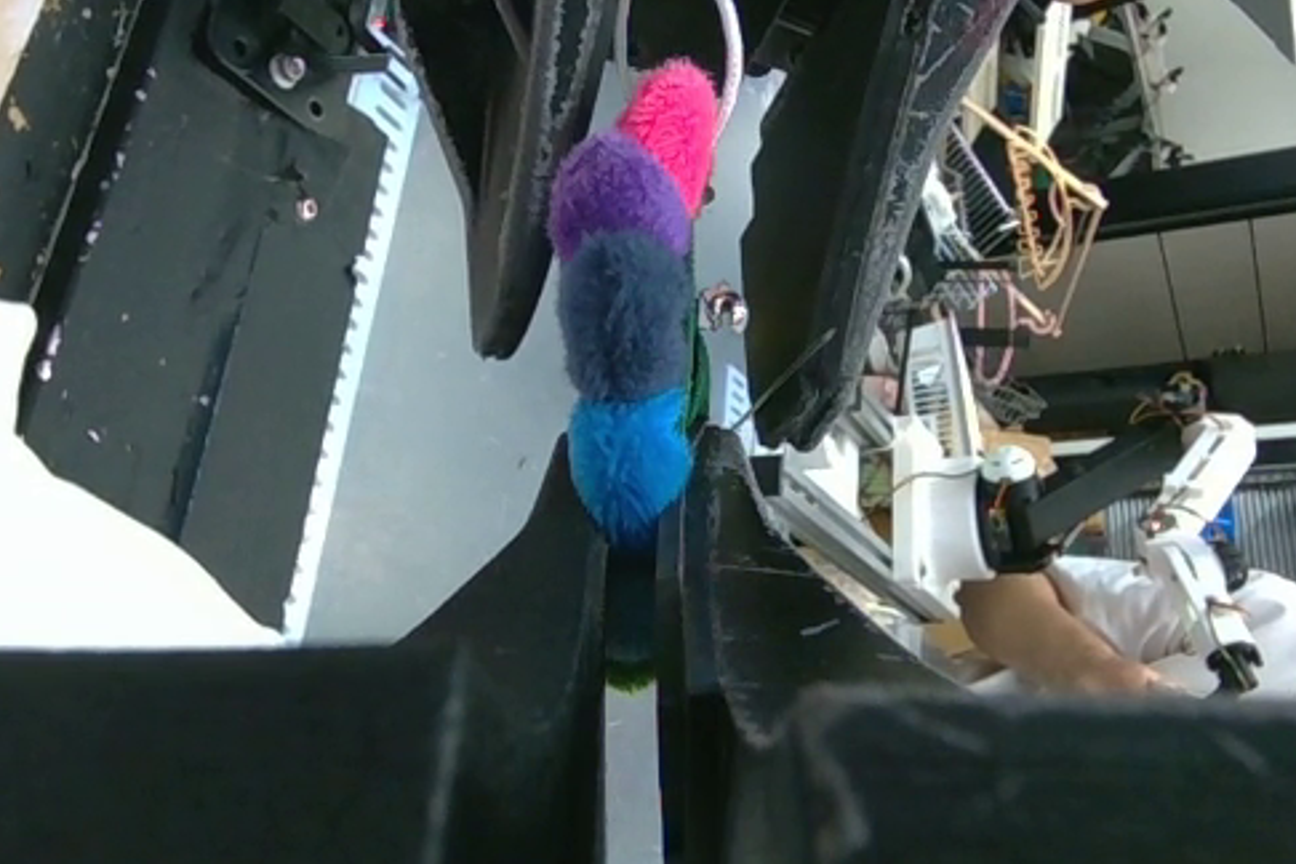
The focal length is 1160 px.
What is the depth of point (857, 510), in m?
1.014
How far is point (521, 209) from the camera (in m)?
0.143
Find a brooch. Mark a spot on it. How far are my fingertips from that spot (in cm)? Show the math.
Where the fingertips would meet: at (656, 455), depth ≈ 14.9 cm
Brooch: at (628, 305), depth ≈ 12.3 cm
Ahead = object depth − fingertip depth = 12.3 − 14.9 = -2.6 cm
Right of the fingertips ≈ -0.3 cm
Down from the fingertips ≈ -1.9 cm
Straight-line distance = √(ahead² + right² + down²) = √((-2.6)² + (-0.3)² + (-1.9)²) = 3.2 cm
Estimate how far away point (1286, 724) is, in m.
0.034
